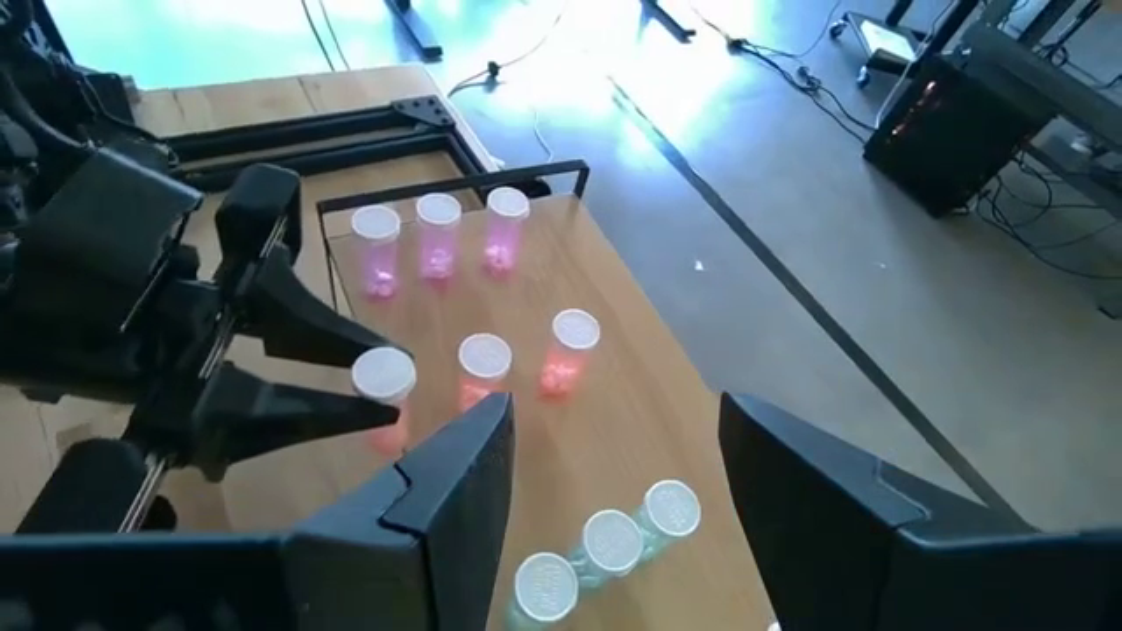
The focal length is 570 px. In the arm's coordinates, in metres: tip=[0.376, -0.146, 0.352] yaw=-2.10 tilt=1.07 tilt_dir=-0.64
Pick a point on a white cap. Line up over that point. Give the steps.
White cap: pixel (547, 586)
Spot straight below the gripper: (523, 603)
Offset right in the image ≈ 0.010 m
Offset up in the image ≈ 0.007 m
Image right, in the arm's axes = (cos(yaw), sin(yaw)) = (cos(-2.10), sin(-2.10)) = (-0.505, -0.863)
Image up, in the arm's axes = (-sin(yaw), cos(yaw)) = (0.863, -0.505)
Move = offset right * image right + offset up * image up = 0.010 * (-0.505, -0.863) + 0.007 * (0.863, -0.505) = (0.001, -0.012) m
Goal = tip + move = (0.376, -0.146) + (0.001, -0.012) = (0.377, -0.158) m
Length of the move = sqrt(0.001^2 + (-0.012)^2) = 0.012 m
Lined up to begin with (within 0.02 m)? 0.012 < 0.02, so yes
